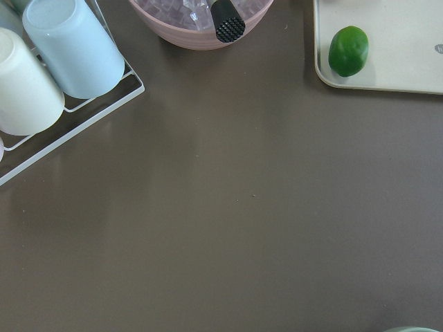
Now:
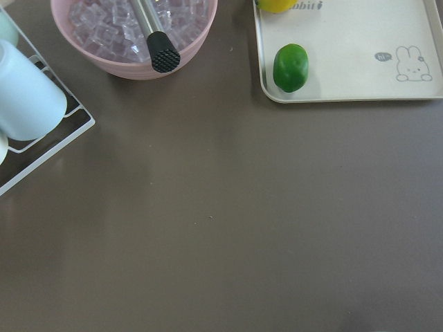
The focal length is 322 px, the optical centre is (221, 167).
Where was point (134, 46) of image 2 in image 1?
[193, 14]
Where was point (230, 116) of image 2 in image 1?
[280, 96]
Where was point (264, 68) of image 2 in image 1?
[319, 50]
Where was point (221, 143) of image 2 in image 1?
[269, 122]
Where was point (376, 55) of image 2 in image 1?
[436, 47]
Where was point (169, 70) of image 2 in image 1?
[231, 40]
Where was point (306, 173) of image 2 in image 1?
[353, 161]
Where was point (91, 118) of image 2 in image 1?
[141, 85]
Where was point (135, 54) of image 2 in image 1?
[192, 23]
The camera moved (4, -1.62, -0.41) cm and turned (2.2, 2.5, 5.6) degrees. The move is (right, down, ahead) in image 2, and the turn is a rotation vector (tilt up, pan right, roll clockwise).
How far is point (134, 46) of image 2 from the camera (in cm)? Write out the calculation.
Match in image 1: (193, 14)
Lens distortion: small
Corrected for the turn = (193, 14) rotated by (-2.2, -2.5, -5.6) degrees = (165, 32)
Disparity in x = 165 - 134 = 31 px
Pixels from centre = 165 - 221 = -56 px
Depth = (focal length · move right - pixels from centre · move ahead) / disparity = (322 · 4 - (-56) · (-0.41)) / 31 = (1288 - 22.96) / 31 = 1265.04 / 31 = 40.8 cm
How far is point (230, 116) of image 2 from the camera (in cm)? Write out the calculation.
Match in image 1: (280, 96)
Lens distortion: small
Corrected for the turn = (280, 96) rotated by (-2.2, -2.5, -5.6) degrees = (259, 105)
Disparity in x = 259 - 230 = 29 px
Pixels from centre = 259 - 221 = 38 px
Depth = (focal length · move right - pixels from centre · move ahead) / disparity = (322 · 4 - 38 · (-0.41)) / 29 = (1288 - (-15.58)) / 29 = 1303.58 / 29 = 45.0 cm
